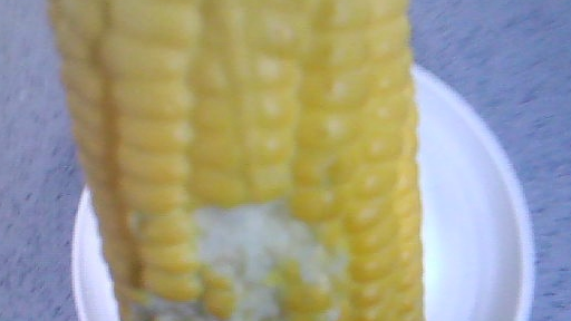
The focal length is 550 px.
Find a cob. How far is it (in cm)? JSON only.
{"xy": [259, 233], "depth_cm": 7.1}
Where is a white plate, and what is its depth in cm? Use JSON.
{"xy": [481, 245], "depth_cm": 23.9}
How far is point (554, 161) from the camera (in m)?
0.254
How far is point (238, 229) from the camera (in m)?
0.071
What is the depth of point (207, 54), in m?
0.063
